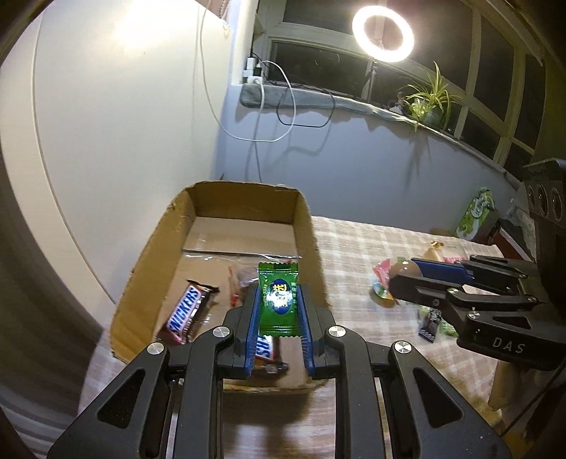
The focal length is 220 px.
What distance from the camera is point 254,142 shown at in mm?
684

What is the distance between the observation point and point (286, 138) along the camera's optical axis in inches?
26.51

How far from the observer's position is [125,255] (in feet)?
0.77

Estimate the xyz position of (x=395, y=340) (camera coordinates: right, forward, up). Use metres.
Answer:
(0.137, 0.207, -0.124)

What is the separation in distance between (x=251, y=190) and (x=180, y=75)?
252 millimetres

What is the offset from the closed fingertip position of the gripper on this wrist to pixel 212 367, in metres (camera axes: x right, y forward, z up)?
(-0.022, -0.071, -0.009)

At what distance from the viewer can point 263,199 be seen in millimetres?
319

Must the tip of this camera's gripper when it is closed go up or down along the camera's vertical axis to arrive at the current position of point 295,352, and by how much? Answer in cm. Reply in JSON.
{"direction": "down", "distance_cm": 7.9}

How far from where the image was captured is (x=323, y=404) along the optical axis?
0.15 m

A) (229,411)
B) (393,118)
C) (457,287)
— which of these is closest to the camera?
(457,287)

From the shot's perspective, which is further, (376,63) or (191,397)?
(376,63)

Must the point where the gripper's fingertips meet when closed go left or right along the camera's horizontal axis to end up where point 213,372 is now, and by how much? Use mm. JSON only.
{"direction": "left", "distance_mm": 21}

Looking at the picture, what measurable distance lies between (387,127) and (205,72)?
59.3 centimetres

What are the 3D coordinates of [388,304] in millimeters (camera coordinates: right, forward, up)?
(142, 247, -90)

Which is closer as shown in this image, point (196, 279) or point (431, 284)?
point (431, 284)

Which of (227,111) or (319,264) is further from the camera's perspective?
(227,111)

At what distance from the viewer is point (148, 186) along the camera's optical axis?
277 millimetres

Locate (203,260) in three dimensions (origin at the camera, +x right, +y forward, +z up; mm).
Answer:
(-95, 263, -33)

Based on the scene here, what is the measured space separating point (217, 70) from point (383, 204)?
76.1cm

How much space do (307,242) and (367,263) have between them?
0.11 metres

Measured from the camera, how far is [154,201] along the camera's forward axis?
304mm

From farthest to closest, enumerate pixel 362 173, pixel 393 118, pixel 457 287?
pixel 362 173 → pixel 393 118 → pixel 457 287

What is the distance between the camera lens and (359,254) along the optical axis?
314mm

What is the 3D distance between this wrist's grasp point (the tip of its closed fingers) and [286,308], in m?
0.02

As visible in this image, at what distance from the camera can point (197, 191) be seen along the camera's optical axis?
303 millimetres

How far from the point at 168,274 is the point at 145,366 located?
0.627 ft

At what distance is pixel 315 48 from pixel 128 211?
125.8 cm
